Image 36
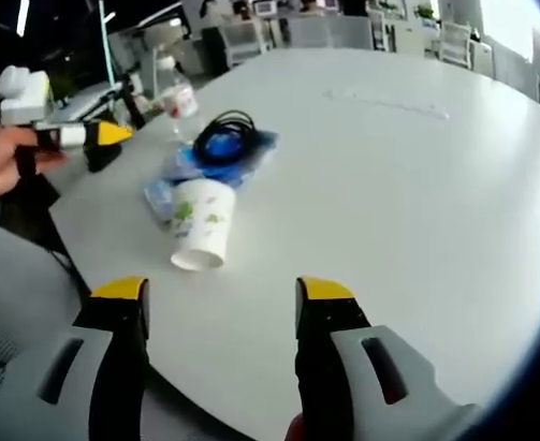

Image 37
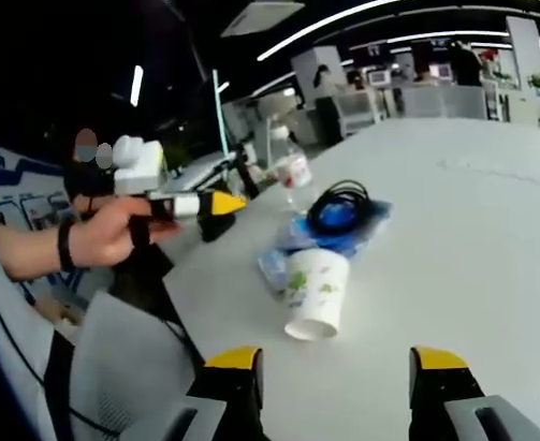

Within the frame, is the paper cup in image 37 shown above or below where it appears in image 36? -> Below
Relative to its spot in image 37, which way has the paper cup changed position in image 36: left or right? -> Left
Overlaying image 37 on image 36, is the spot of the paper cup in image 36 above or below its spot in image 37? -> Above
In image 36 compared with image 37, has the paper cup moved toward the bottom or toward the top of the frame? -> Toward the top
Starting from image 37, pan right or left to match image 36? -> Right
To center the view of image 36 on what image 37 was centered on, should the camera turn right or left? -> Left
